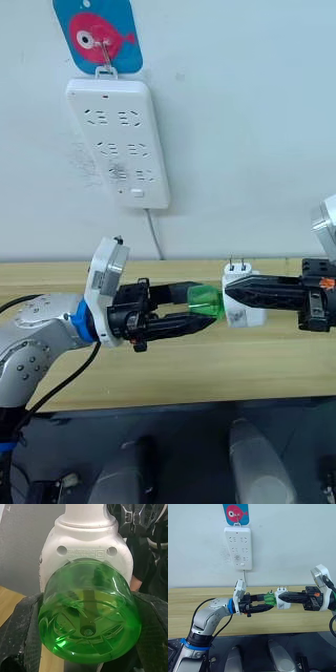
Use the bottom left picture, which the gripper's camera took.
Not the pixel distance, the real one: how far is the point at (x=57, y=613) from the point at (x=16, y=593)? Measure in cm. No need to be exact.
48 cm.
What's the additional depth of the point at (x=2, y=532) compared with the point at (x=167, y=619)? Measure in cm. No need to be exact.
58 cm.
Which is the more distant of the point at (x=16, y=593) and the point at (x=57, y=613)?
The point at (x=16, y=593).
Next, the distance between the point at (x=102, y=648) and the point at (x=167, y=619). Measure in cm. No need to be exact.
3 cm.
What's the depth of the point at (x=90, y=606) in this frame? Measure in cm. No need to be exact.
8 cm.
